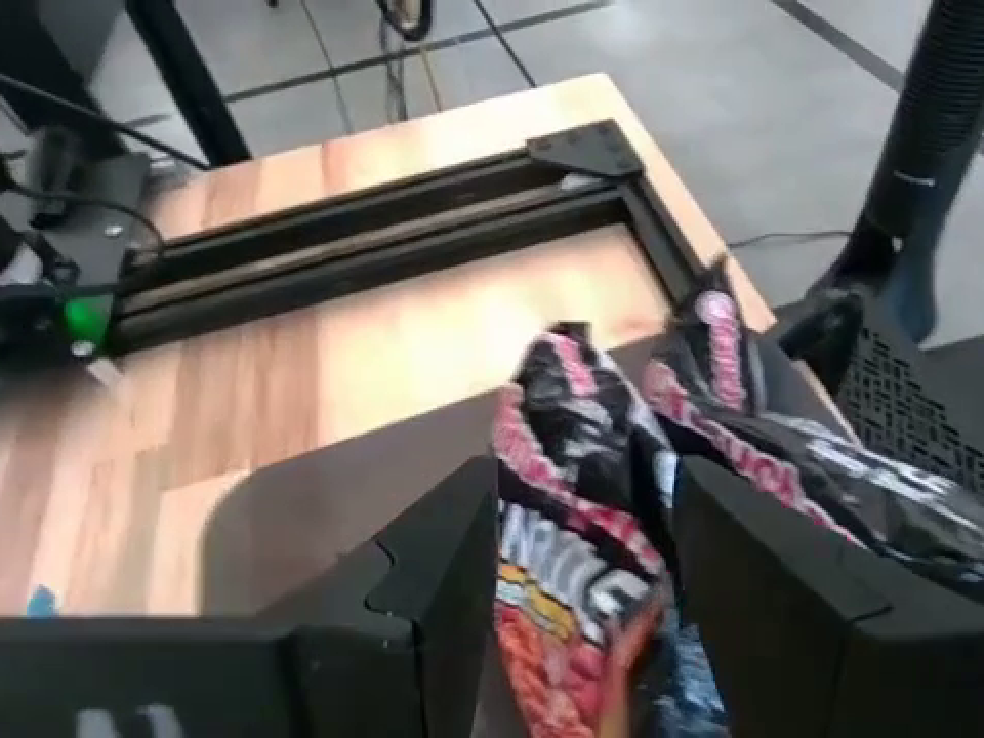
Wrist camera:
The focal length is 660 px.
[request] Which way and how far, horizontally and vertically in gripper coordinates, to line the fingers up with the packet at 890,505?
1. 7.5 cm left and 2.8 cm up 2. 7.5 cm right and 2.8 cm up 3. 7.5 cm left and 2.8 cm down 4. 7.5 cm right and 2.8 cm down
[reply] 4. 7.5 cm right and 2.8 cm down
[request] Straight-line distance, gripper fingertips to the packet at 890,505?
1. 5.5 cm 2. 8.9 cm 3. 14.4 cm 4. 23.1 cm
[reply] 2. 8.9 cm
